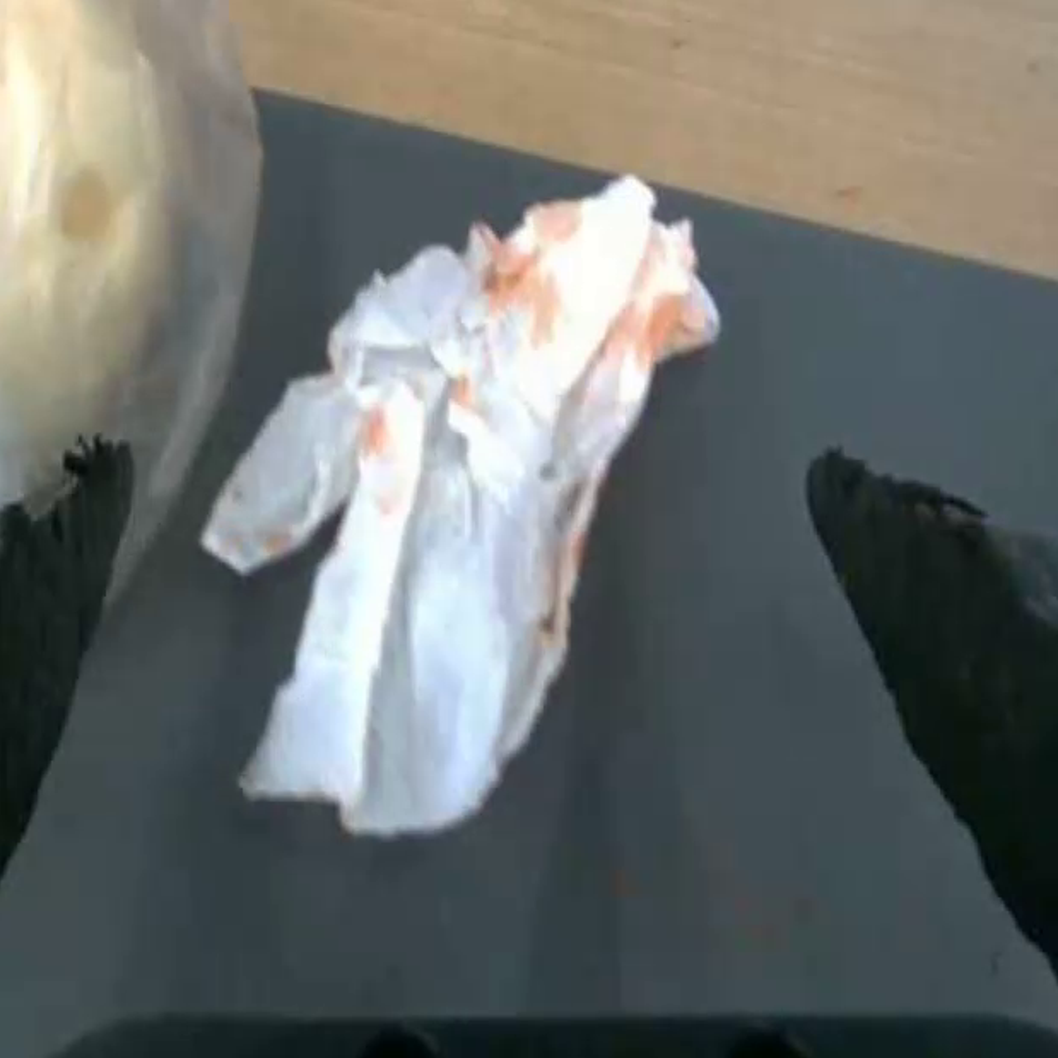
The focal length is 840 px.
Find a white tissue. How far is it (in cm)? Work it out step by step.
Position in the image: (477, 402)
Opposite edges: (277, 409), (582, 552)
Span in pixels = sqrt((582 - 277)**2 + (552 - 409)**2) = 337 px
True span ~ 6.3 cm
Depth = focal length * true span / span in pixels = 840 * 6.3 / 337 = 15.7 cm
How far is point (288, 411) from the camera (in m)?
0.16
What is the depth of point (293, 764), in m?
0.14
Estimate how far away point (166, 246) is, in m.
0.14
